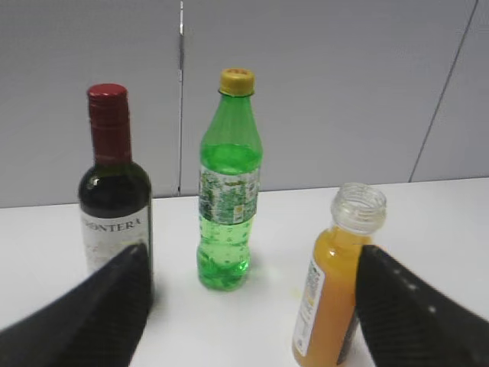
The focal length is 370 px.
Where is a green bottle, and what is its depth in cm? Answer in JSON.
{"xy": [230, 184], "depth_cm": 36.0}
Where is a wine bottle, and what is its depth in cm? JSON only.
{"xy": [115, 192], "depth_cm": 32.4}
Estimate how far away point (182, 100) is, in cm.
53.5
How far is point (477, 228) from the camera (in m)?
0.572
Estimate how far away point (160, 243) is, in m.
0.508
